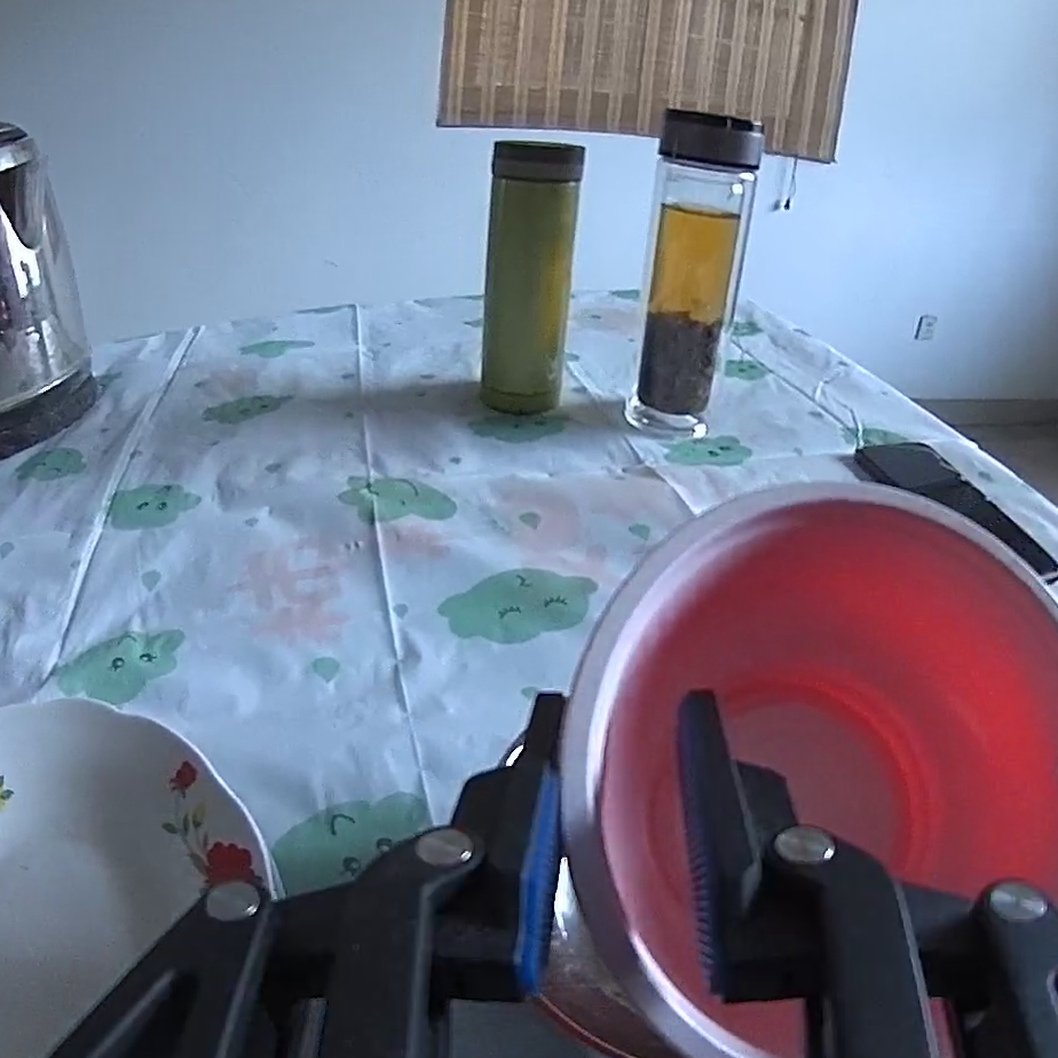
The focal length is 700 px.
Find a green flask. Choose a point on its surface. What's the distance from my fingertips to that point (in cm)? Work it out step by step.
Where the fingertips would meet: at (625, 718), depth: about 13.1 cm
Green flask: at (530, 276), depth: about 43.1 cm
Ahead = object depth - fingertip depth = 43.1 - 13.1 = 30.0 cm
Right of the fingertips: about -6.2 cm
Down from the fingertips: about -20.4 cm
Total distance = sqrt(ahead^2 + right^2 + down^2) = sqrt(30.0^2 + (-6.2)^2 + (-20.4)^2) = 36.8 cm
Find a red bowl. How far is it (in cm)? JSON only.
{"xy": [866, 740], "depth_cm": 15.9}
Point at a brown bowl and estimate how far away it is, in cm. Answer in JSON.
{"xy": [614, 1043], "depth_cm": 12.7}
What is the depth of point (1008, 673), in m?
0.138
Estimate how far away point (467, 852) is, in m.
0.076
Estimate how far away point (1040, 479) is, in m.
2.350
